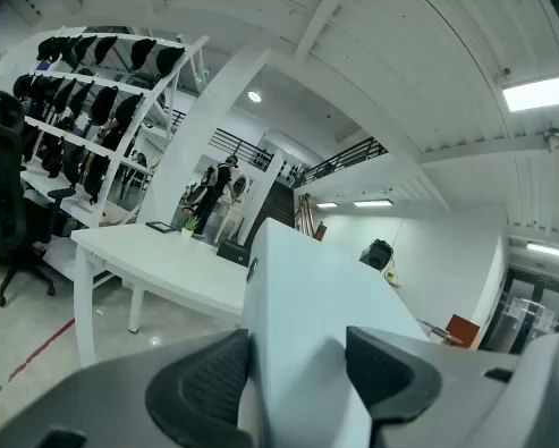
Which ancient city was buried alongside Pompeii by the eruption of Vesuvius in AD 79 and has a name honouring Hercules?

Herculaneum

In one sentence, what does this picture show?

It shows a wide-angle, tilted view from a gripper around a white object in a large white workspace with a table, a rack of black items and a person in the background.

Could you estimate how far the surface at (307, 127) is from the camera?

~7.24 meters

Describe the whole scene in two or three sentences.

A gripper with dark pads is in the foreground, with a smooth white object between them, in a bright, high-ceilinged indoor workspace. Behind it are a white table, a white rack full of black items and a black office chair at the left. Someone in dark clothes stands further back, near a staircase and an upper level with dark railings.

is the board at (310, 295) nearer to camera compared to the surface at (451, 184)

yep

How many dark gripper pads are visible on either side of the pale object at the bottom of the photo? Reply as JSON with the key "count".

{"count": 2}

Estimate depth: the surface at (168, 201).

~1.45 meters

